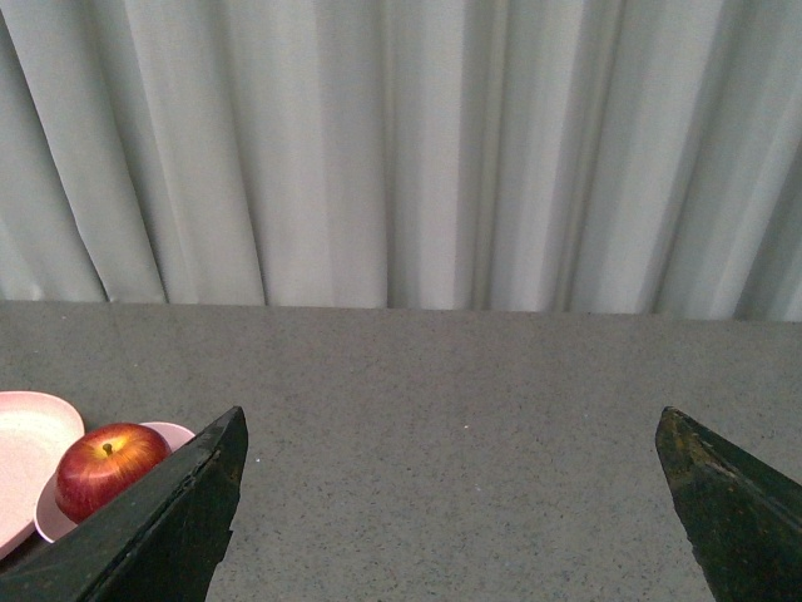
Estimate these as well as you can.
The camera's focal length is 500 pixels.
| finger-to-apple gap (inches) | 13.5 |
